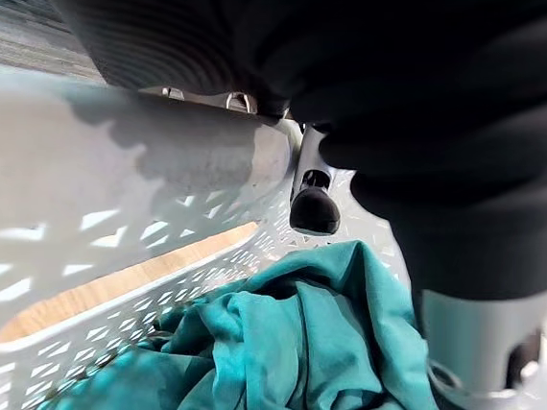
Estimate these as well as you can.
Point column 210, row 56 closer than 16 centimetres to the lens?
Yes

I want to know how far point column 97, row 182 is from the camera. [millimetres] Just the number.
58

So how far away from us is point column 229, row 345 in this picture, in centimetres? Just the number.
11.3

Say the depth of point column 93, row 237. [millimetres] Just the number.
66

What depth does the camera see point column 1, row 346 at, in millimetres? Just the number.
71

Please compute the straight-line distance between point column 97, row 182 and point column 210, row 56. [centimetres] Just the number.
3.6

